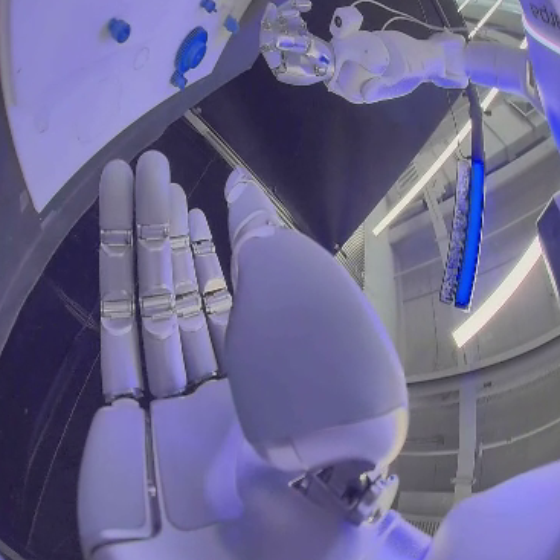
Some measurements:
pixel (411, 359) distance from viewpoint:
99.7 in
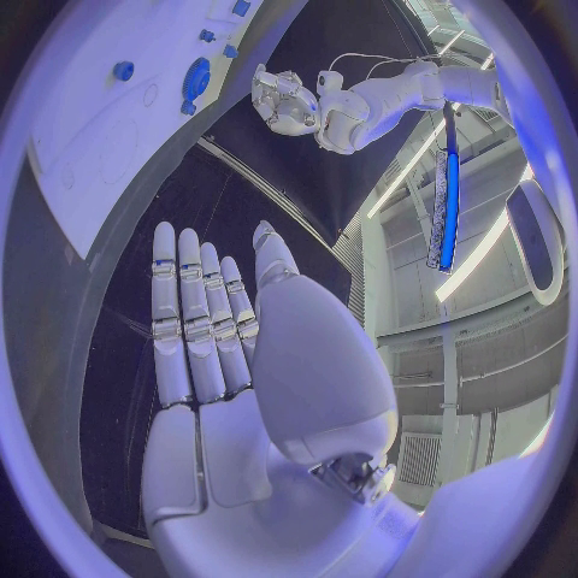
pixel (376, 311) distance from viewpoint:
86.5 in
